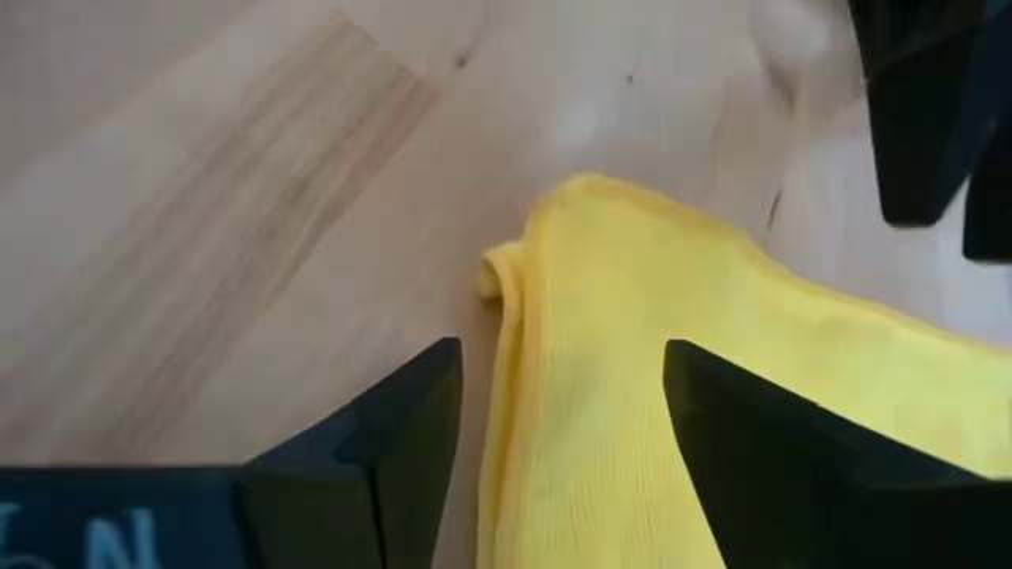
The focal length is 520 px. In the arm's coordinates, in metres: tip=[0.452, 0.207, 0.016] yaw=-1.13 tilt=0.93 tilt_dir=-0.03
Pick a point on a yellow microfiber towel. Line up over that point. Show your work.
Yellow microfiber towel: pixel (626, 275)
Spot straight below the gripper: (525, 383)
Offset right in the picture: about 0.033 m
Offset up in the picture: about 0.035 m
Picture right, in the arm's axes = (cos(yaw), sin(yaw)) = (cos(-1.13), sin(-1.13)) = (0.427, -0.904)
Picture up, in the arm's axes = (-sin(yaw), cos(yaw)) = (0.904, 0.427)
Move = offset right * picture right + offset up * picture up = 0.033 * (0.427, -0.904) + 0.035 * (0.904, 0.427) = (0.046, -0.015) m
New position = tip + move = (0.452, 0.207) + (0.046, -0.015) = (0.498, 0.192) m
Distance to move = sqrt(0.046^2 + (-0.015)^2) = 0.048 m
Lined up before the move (within 0.02 m)? 0.048 >= 0.02, so no
